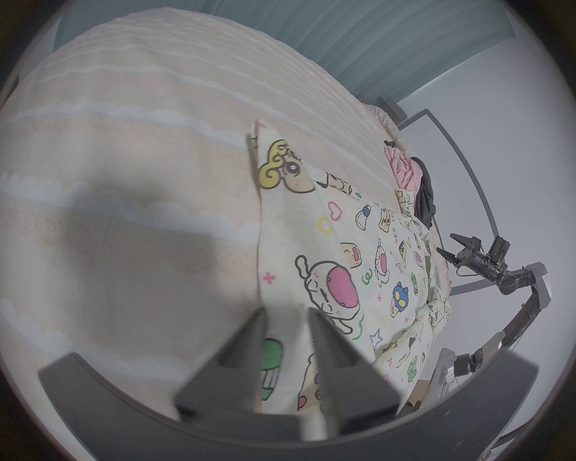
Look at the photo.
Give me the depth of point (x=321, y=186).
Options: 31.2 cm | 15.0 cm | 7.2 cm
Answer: 15.0 cm
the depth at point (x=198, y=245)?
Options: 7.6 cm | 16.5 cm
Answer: 7.6 cm
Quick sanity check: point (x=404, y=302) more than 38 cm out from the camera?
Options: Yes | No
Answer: No
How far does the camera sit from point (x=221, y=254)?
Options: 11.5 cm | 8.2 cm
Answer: 8.2 cm
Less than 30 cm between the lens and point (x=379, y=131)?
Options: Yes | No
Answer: No
